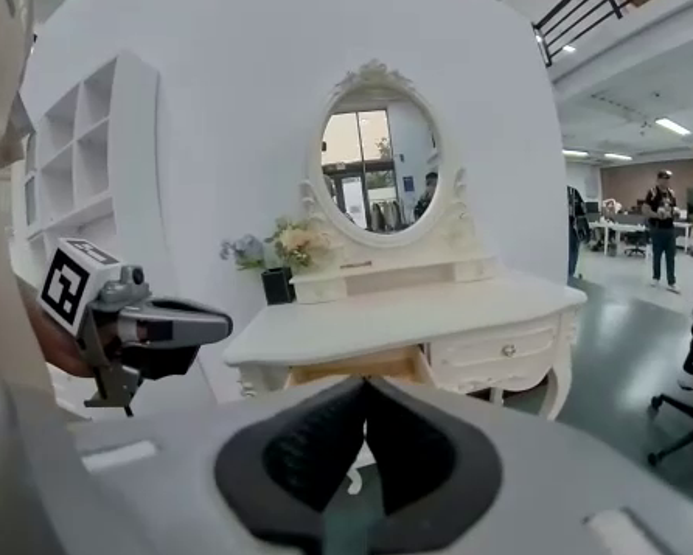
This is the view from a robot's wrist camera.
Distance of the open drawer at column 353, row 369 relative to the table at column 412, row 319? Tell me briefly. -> 207 mm
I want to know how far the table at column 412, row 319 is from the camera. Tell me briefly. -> Depth: 593 mm.
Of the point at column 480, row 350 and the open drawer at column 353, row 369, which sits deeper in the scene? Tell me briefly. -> The farther one is the open drawer at column 353, row 369.
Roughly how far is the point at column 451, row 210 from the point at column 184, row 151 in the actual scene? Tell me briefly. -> ~1186 mm
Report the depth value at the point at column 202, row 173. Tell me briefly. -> The depth is 882 mm.
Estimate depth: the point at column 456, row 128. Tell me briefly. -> It's about 776 mm away.
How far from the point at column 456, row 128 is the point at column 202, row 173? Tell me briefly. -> approx 1080 mm
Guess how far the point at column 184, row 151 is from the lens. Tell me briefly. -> 864 mm.
